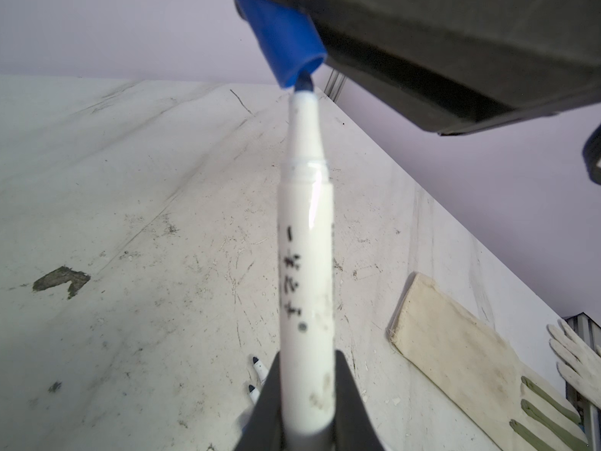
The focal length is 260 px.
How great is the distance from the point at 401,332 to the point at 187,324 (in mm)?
225

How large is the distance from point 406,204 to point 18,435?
510 millimetres

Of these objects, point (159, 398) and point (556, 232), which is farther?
point (556, 232)

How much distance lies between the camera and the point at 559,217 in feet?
1.512

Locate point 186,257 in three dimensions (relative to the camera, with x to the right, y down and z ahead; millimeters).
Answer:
(-111, 29, 260)

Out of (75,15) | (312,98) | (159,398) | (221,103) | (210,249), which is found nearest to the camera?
(312,98)

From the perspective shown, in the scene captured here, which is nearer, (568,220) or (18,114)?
(18,114)

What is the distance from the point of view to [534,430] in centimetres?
27.6

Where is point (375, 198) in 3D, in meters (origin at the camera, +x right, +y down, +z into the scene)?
(0.135, -0.047, 0.454)

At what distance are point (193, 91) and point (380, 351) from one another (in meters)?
0.451

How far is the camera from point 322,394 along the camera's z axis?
6.2 centimetres

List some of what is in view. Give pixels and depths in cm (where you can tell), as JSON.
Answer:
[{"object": "blue cap", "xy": [287, 43], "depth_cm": 5.9}, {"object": "pen", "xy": [303, 240]}]

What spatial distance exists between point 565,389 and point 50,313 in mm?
595

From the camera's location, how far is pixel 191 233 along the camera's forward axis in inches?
10.90

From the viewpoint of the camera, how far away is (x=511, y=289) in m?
0.448

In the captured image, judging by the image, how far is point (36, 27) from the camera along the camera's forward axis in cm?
29.8

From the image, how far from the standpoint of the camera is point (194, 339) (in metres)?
0.220

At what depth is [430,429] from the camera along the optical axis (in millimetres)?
247
